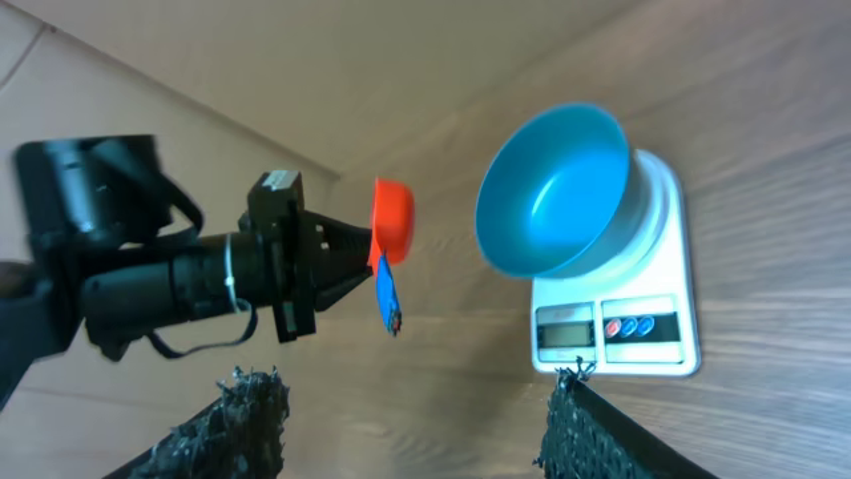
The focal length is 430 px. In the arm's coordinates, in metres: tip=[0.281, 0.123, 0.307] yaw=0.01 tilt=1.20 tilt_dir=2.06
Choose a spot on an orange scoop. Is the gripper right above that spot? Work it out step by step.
Orange scoop: at (394, 197)
Spot straight below the gripper: (810, 466)
Offset right in the image ≈ -0.118 m
Offset up in the image ≈ 0.156 m
Image right, in the arm's axes = (cos(yaw), sin(yaw)) = (cos(0.01), sin(0.01)) = (1.000, 0.010)
Image up, in the arm's axes = (-sin(yaw), cos(yaw)) = (-0.010, 1.000)
Move = offset right × image right + offset up × image up = -0.118 × (1.000, 0.010) + 0.156 × (-0.010, 1.000) = (-0.120, 0.155) m
Goal = tip + move = (0.281, 0.123) + (-0.120, 0.155) = (0.161, 0.278) m
Distance to move = √((-0.120)² + 0.155²) = 0.196 m
Lined up (within 0.02 m)? 0.196 ≥ 0.02, so no
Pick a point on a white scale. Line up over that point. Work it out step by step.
White scale: at (613, 314)
Spot straight below the gripper: (810, 466)
Offset right in the image ≈ -0.092 m
Offset up in the image ≈ 0.121 m
Image right, in the arm's axes = (cos(yaw), sin(yaw)) = (cos(0.01), sin(0.01)) = (1.000, 0.010)
Image up, in the arm's axes = (-sin(yaw), cos(yaw)) = (-0.010, 1.000)
Move = offset right × image right + offset up × image up = -0.092 × (1.000, 0.010) + 0.121 × (-0.010, 1.000) = (-0.093, 0.120) m
Goal = tip + move = (0.281, 0.123) + (-0.093, 0.120) = (0.188, 0.243) m
Distance to move = √((-0.093)² + 0.120²) = 0.152 m
Lined up before the move (within 0.02 m)? 0.152 ≥ 0.02, so no
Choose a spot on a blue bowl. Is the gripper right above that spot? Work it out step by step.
Blue bowl: at (556, 185)
Spot straight below the gripper: (810, 466)
Offset right in the image ≈ -0.109 m
Offset up in the image ≈ 0.263 m
Image right, in the arm's axes = (cos(yaw), sin(yaw)) = (cos(0.01), sin(0.01)) = (1.000, 0.010)
Image up, in the arm's axes = (-sin(yaw), cos(yaw)) = (-0.010, 1.000)
Move = offset right × image right + offset up × image up = -0.109 × (1.000, 0.010) + 0.263 × (-0.010, 1.000) = (-0.112, 0.262) m
Goal = tip + move = (0.281, 0.123) + (-0.112, 0.262) = (0.169, 0.385) m
Distance to move = √((-0.112)² + 0.262²) = 0.285 m
Lined up (within 0.02 m)? 0.285 ≥ 0.02, so no
